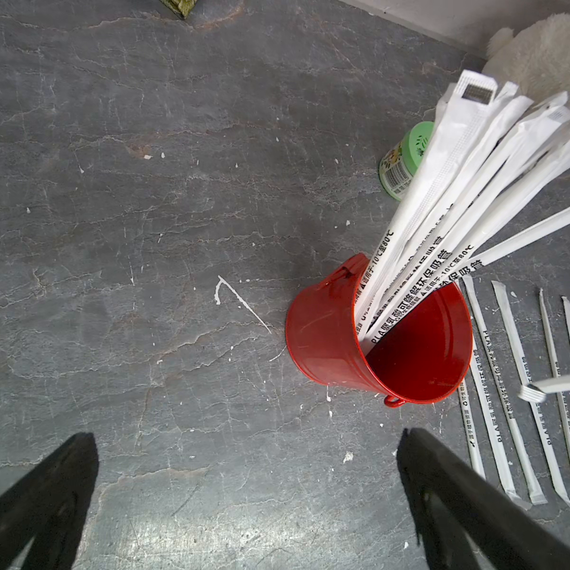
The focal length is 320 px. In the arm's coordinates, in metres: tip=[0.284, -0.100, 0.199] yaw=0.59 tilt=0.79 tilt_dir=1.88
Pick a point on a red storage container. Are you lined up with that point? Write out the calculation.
Red storage container: pixel (331, 336)
Spot straight below the gripper: (189, 400)
Error right in the image ≈ 0.087 m
Error up in the image ≈ 0.044 m
Image right, in the arm's axes = (cos(yaw), sin(yaw)) = (cos(0.59), sin(0.59)) = (0.831, 0.556)
Image up, in the arm's axes = (-sin(yaw), cos(yaw)) = (-0.556, 0.831)
Move = error right × image right + error up × image up = 0.087 × (0.831, 0.556) + 0.044 × (-0.556, 0.831) = (0.048, 0.085) m
Target = tip + move = (0.284, -0.100) + (0.048, 0.085) = (0.332, -0.015) m
Distance to move = √(0.048² + 0.085²) = 0.098 m
Lined up (within 0.02 m)? 0.098 ≥ 0.02, so no
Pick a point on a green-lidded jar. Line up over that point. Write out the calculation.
Green-lidded jar: pixel (405, 158)
Spot straight below the gripper: (189, 400)
Error right in the image ≈ 0.205 m
Error up in the image ≈ 0.219 m
Image right, in the arm's axes = (cos(yaw), sin(yaw)) = (cos(0.59), sin(0.59)) = (0.831, 0.556)
Image up, in the arm's axes = (-sin(yaw), cos(yaw)) = (-0.556, 0.831)
Move = error right × image right + error up × image up = 0.205 × (0.831, 0.556) + 0.219 × (-0.556, 0.831) = (0.049, 0.296) m
Target = tip + move = (0.284, -0.100) + (0.049, 0.296) = (0.333, 0.196) m
Distance to move = √(0.049² + 0.296²) = 0.300 m
Lined up before moving (within 0.02 m)? 0.300 ≥ 0.02, so no
